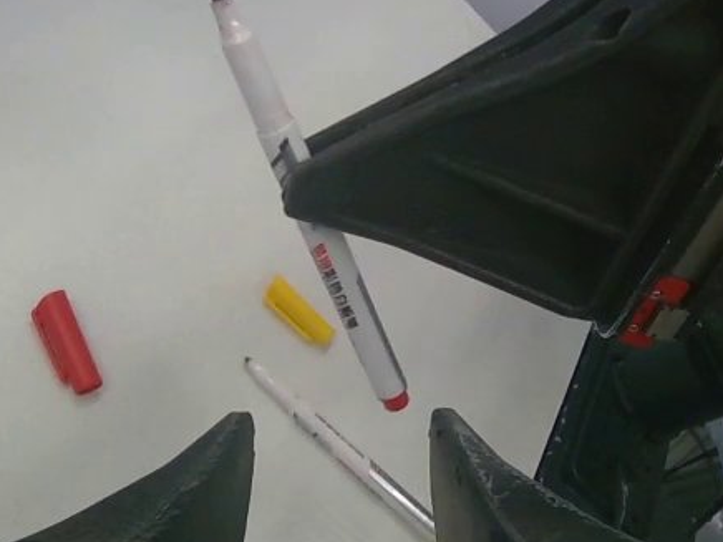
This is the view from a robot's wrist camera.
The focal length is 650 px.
- In this image, is the red cap at x=57, y=325 narrower than 3 centimetres?
- yes
- Along whichever side is longest, how long is the red cap at x=57, y=325? (in centimeters)
- approximately 4.1 centimetres
- Quick one: the yellow cap at x=286, y=302 or the red cap at x=57, y=325, which is farther out from the camera?
- the yellow cap
